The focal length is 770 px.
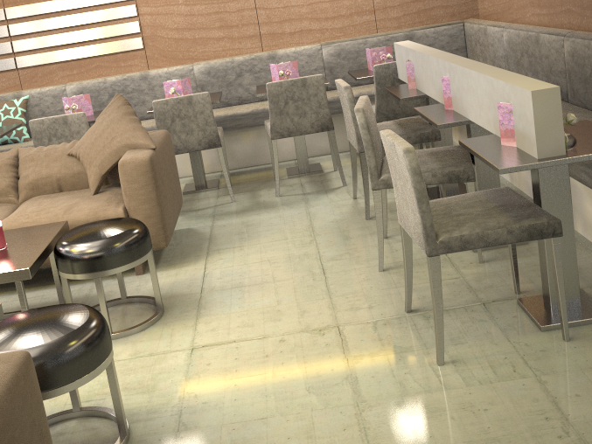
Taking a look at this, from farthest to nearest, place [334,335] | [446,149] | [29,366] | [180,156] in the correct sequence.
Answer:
[180,156] > [446,149] > [334,335] > [29,366]

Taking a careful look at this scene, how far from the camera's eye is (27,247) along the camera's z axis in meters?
3.36

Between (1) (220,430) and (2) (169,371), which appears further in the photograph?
(2) (169,371)

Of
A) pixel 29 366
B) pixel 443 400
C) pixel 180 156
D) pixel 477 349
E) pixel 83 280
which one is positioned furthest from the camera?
pixel 180 156

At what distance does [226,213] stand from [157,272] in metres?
0.96

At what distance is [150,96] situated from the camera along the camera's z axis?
6.20 metres

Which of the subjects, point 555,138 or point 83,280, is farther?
point 83,280

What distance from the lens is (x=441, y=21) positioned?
6327 mm

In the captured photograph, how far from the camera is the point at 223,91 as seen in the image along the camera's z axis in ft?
20.4

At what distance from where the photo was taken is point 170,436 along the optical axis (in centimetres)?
255

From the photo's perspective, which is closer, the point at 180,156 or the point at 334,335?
the point at 334,335

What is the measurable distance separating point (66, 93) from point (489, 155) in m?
4.34

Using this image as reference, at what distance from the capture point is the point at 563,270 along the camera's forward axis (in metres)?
2.90

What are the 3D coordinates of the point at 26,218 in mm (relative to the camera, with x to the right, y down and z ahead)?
(-1385, -19, 3948)

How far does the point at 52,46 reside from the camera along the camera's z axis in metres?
6.20

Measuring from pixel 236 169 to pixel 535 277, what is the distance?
3187 millimetres

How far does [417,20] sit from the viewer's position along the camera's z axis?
20.7ft

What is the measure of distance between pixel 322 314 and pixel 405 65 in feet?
6.51

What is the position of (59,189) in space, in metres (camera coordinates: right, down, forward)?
(-1.34, -0.18, 4.33)

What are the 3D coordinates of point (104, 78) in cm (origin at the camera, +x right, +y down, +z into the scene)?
(-156, -117, 616)

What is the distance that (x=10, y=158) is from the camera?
173 inches

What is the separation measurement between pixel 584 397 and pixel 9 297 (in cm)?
284

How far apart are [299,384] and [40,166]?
2.31 m
